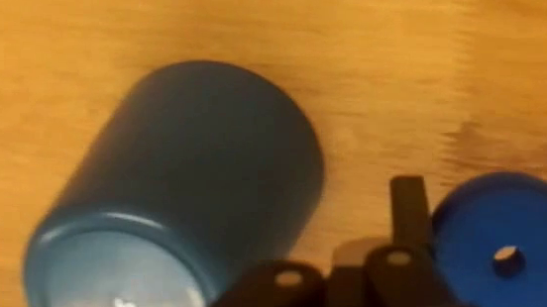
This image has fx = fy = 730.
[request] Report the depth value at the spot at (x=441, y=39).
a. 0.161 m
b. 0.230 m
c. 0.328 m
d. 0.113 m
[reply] b
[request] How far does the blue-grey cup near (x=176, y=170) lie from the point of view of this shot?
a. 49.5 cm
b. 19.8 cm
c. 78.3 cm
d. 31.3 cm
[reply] b
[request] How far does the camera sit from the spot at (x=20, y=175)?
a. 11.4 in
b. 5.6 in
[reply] a
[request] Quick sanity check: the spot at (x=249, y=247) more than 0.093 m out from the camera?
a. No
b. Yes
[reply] b
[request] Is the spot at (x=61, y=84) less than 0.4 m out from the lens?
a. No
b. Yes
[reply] b
